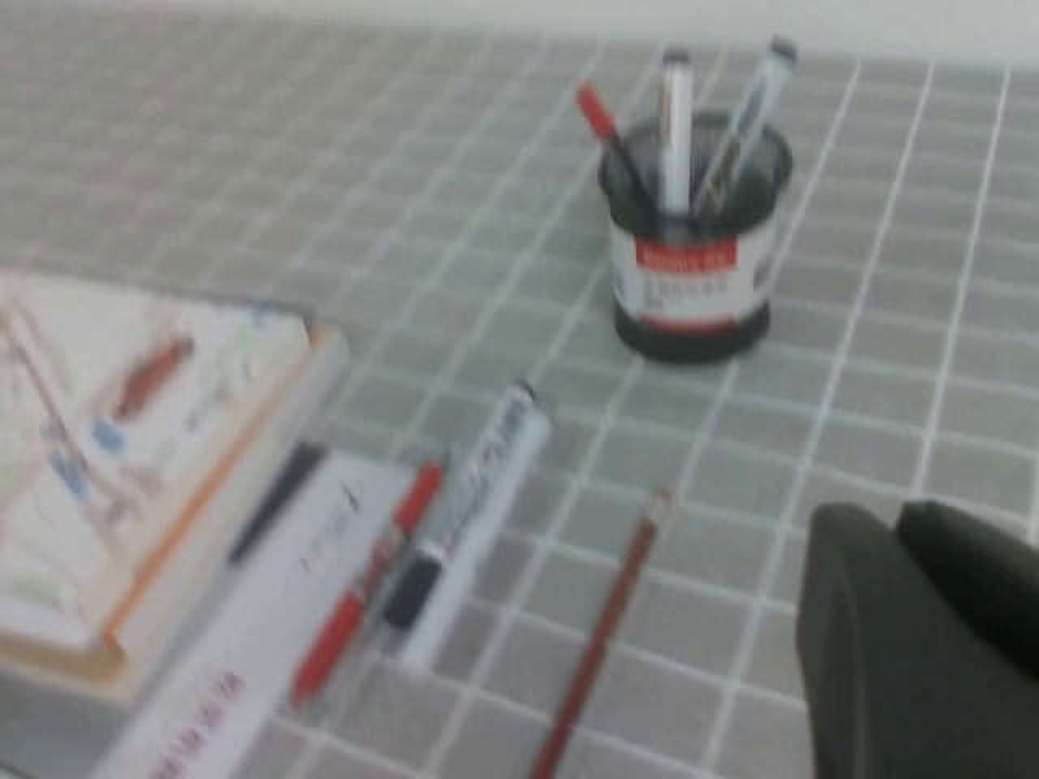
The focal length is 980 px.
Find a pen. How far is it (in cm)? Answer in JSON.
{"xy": [341, 628], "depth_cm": 41.8}
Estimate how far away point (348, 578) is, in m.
0.448
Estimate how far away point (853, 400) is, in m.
0.490
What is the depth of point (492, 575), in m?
0.437
